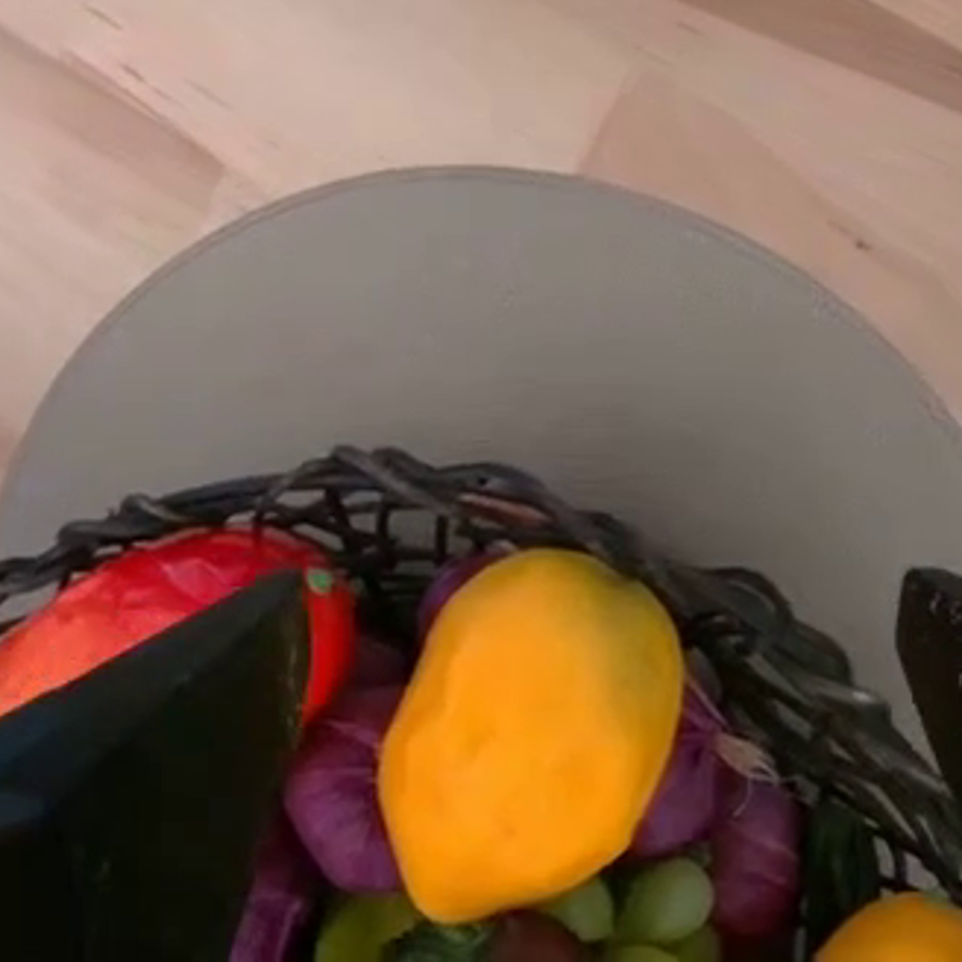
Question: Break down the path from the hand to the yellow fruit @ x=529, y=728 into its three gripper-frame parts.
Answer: 1.0 centimeters left; 5.7 centimeters down; 5.3 centimeters forward

